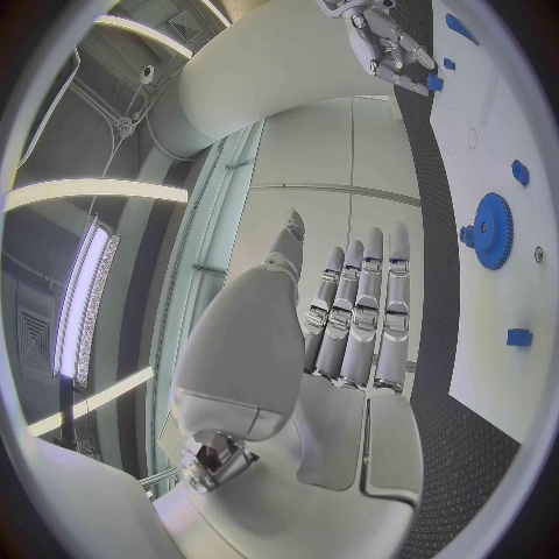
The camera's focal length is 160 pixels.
Measure how far the surface at (277, 105) and the surface at (167, 171) are from each other. Use meters. -> 1.52m
Guess how far the surface at (269, 156) is from the lens. Use meters. -> 1.30m
Please determine how far apart the surface at (268, 190) and the surface at (269, 156) are. Use meters. -> 0.33m
What's the depth of the surface at (268, 190) in this frame (meters)? -> 1.24m
does the camera sit more than 0.53m from the surface at (277, 105)
True or false? -> true
Can you tell if the surface at (169, 212) is more than 0.7m away from the camera? True or false? -> true
